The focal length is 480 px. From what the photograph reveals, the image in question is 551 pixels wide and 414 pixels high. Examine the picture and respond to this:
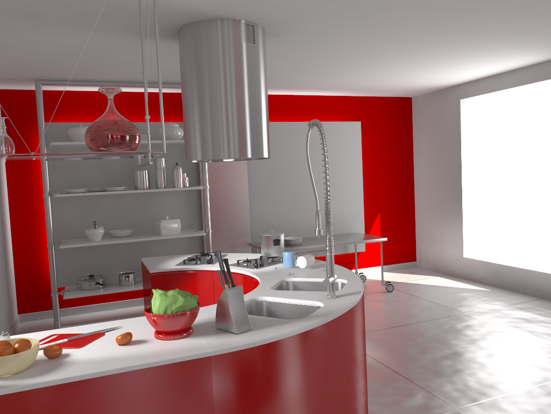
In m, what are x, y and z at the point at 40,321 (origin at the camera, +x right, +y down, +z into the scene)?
(-2.67, 1.29, 5.42)

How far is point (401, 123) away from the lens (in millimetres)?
7182

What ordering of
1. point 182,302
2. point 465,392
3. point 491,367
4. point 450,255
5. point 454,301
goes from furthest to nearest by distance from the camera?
1. point 450,255
2. point 454,301
3. point 491,367
4. point 465,392
5. point 182,302

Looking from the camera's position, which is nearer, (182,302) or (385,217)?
(182,302)

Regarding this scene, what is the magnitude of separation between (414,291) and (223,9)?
4.22m

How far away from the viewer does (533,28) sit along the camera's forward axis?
3.85m

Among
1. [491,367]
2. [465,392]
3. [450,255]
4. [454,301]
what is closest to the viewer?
[465,392]

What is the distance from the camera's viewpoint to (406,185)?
7267 millimetres

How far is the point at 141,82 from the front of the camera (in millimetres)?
5159

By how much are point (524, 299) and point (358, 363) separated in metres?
3.79

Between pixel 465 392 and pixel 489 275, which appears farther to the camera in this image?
pixel 489 275

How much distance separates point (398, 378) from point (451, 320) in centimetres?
152

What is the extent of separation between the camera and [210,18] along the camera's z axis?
10.6ft

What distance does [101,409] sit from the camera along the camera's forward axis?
1642mm

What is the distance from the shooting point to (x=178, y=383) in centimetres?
174

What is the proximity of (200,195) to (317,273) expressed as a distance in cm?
297

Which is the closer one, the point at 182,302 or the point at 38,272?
the point at 182,302

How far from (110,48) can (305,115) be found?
10.7 feet

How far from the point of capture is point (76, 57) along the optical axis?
4074 mm

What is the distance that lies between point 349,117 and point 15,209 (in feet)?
14.6

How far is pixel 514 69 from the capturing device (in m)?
5.50

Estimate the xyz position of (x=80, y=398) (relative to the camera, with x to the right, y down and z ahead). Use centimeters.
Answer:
(-66, 65, 161)

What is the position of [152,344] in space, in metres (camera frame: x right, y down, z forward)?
(-0.48, 0.54, 1.87)
